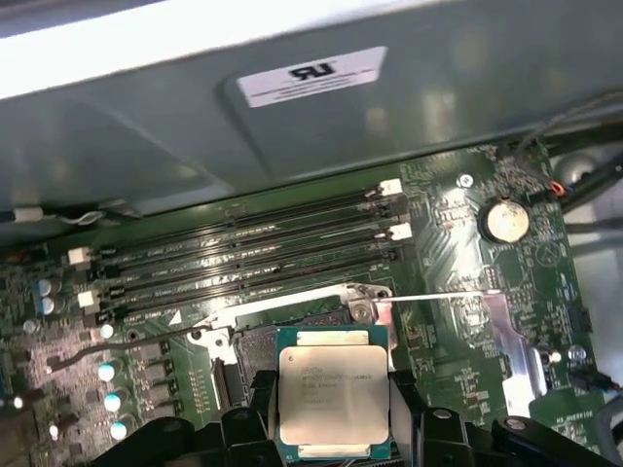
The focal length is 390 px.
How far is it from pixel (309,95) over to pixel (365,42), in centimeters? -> 2.3
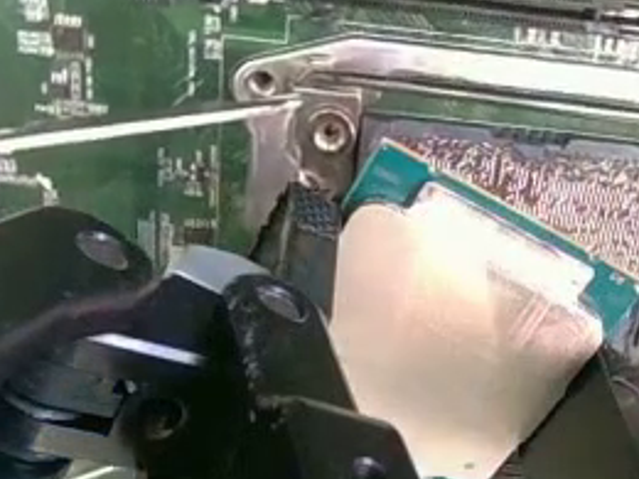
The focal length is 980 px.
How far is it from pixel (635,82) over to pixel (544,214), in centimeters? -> 2.7
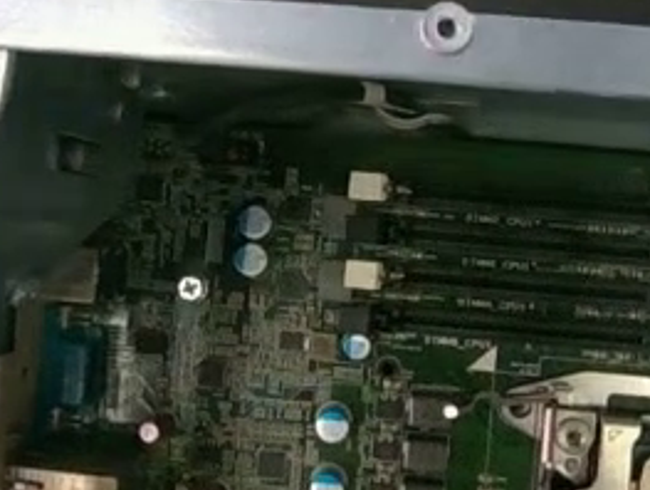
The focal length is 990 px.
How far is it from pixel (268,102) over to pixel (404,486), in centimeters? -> 9.9
